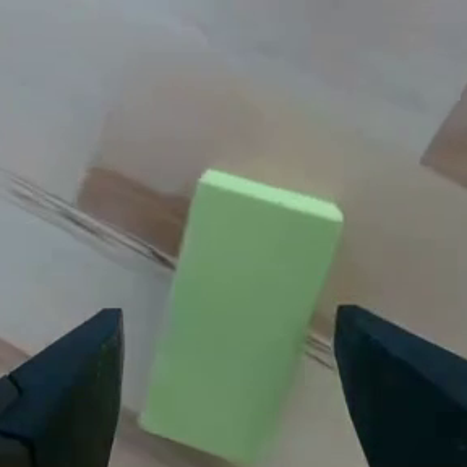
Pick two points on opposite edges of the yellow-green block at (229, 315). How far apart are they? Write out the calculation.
Physical span ≈ 2.9 cm
Edges: (170, 298), (304, 338)
Span in pixels = sqrt((304 - 170)^2 + (338 - 298)^2) = 140 px
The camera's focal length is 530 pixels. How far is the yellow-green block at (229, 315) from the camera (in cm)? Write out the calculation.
Depth = focal length * physical span / span in pixels = 530 * 2.9 / 140 = 11.0 cm
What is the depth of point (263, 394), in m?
0.115
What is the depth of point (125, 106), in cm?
11.9
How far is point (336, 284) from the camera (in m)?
0.121
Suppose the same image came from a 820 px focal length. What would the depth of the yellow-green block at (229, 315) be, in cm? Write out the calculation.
Depth = focal length * physical span / span in pixels = 820 * 2.9 / 140 = 17.0 cm
